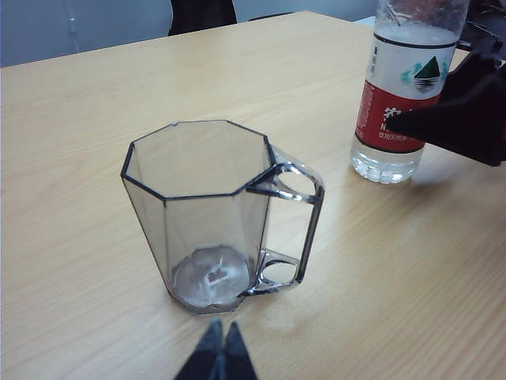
[request] am I lined up on the mug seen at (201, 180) to within 28 millimetres
[reply] No
[request] What side-to-side motion aligns the claw with the bottle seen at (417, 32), in millimeters?
[reply] 117 right
[request] Please estimate how far the bottle lies ahead of the gripper tips along its pointing axis. In millimeters, please. Leave out the unit.
[reply] 210
